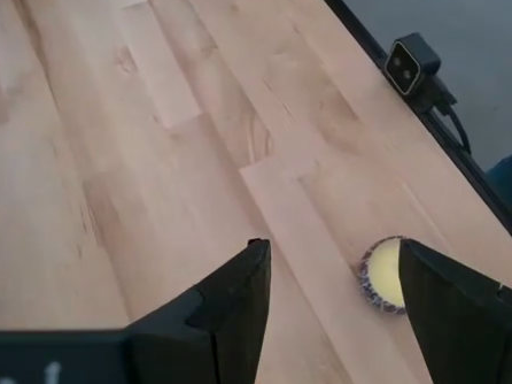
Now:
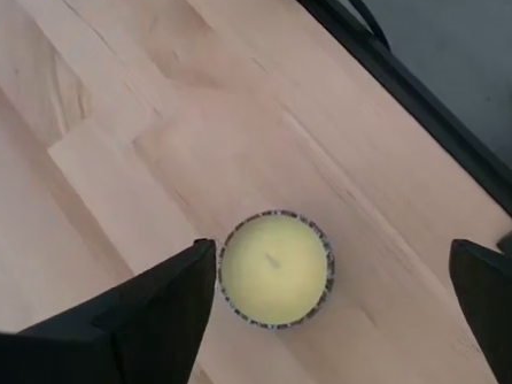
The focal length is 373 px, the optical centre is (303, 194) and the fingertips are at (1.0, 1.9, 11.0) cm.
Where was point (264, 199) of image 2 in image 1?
[384, 233]
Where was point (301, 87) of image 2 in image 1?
[414, 169]
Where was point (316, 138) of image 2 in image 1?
[421, 202]
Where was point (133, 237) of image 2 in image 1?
[293, 240]
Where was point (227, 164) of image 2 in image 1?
[361, 206]
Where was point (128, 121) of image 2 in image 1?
[296, 164]
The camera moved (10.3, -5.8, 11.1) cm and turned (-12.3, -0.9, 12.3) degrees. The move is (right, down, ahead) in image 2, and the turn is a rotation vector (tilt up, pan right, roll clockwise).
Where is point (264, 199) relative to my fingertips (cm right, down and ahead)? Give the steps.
In image 1: (384, 233)
Lens distortion: small
Corrected for the turn = (384, 233) rotated by (12.3, 0.9, -12.3) degrees = (388, 134)
Parallax in x = 388 − 264 = 124 px
Pixels from centre = 388 − 303 = 85 px
Depth = (focal length × move right − pixels from centre × move ahead) ÷ parallax = (373 × 10.3 − 85 × 11.1) ÷ 124 = (3841.9 − 943.5) ÷ 124 = 2898.4 ÷ 124 = 23.4 cm
Right of the camera = (x − centre x) × depth ÷ focal length = (264 − 303) × 23.4 ÷ 373 = -2.4 cm
Down from the camera = (y − centre y) × depth ÷ focal length = (199 − 194) × 23.4 ÷ 373 = 0.3 cm
Offset = (right, down, depth) − fingertips = (-2.4, 0.3, 23.4) − (1.0, 1.9, 11.0) = (-3.4, -1.6, 12.4) cm
Between the fingers? no
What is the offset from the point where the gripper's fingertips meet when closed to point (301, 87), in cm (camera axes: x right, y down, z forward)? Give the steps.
In image 1: (414, 169)
Lens distortion: small
Corrected for the turn = (414, 169) rotated by (12.3, 0.9, -12.3) degrees = (408, 61)
Parallax in x = 408 − 301 = 107 px
Pixels from centre = 408 − 303 = 105 px
Depth = (focal length × move right − pixels from centre × move ahead) ÷ parallax = (373 × 10.3 − 105 × 11.1) ÷ 107 = (3841.9 − 1165.5) ÷ 107 = 2676.4 ÷ 107 = 25.0 cm
Right of the camera = (x − centre x) × depth ÷ focal length = (301 − 303) × 25.0 ÷ 373 = -0.1 cm
Down from the camera = (y − centre y) × depth ÷ focal length = (87 − 194) × 25.0 ÷ 373 = -7.2 cm
Offset = (right, down, depth) − fingertips = (-0.1, -7.2, 25.0) − (1.0, 1.9, 11.0) = (-1.1, -9.1, 14.0) cm
Between the fingers? no
